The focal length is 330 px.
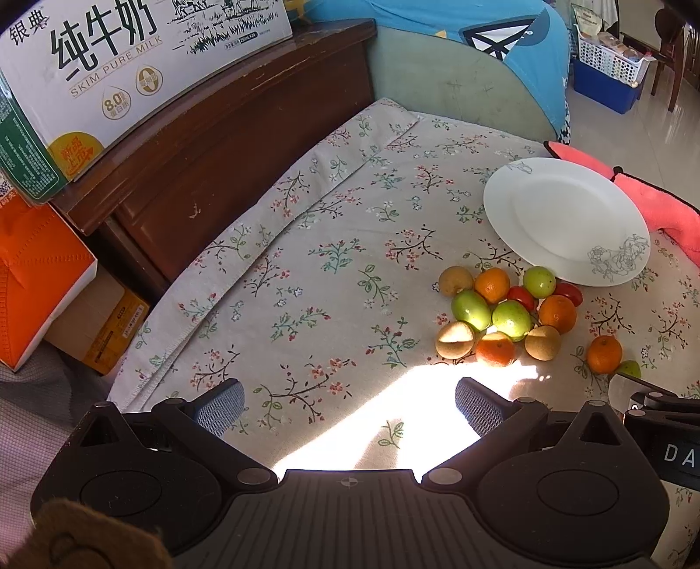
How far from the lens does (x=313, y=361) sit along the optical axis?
26.6 centimetres

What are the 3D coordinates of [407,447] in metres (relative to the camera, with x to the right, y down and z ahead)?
(0.040, 0.104, 0.216)

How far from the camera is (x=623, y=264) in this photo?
24.1cm

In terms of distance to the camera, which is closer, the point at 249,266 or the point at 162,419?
the point at 162,419

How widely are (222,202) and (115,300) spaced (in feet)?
0.663

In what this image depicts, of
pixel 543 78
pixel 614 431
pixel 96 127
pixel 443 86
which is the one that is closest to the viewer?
pixel 614 431

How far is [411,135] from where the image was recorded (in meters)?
0.449

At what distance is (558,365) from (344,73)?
1.504 ft

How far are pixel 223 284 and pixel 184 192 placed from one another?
0.331ft

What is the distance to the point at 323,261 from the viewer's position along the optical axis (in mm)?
326

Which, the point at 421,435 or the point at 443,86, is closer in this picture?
the point at 421,435

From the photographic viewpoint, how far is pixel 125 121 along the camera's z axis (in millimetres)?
219

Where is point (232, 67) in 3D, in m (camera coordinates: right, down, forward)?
(-0.132, -0.264, 0.280)

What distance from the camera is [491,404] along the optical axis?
0.338 feet

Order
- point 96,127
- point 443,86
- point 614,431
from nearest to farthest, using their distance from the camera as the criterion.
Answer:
point 614,431
point 96,127
point 443,86

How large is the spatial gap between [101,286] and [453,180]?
460 mm

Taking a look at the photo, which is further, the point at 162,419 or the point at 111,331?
the point at 111,331

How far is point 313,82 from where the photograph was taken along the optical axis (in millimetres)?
351

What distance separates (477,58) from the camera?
0.350 meters

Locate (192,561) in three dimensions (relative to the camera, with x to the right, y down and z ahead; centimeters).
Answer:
(-2.5, 4.1, 3.5)

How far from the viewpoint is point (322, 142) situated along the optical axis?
0.388 metres

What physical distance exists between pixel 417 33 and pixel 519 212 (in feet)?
1.066

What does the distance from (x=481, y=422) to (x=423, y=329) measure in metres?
0.159
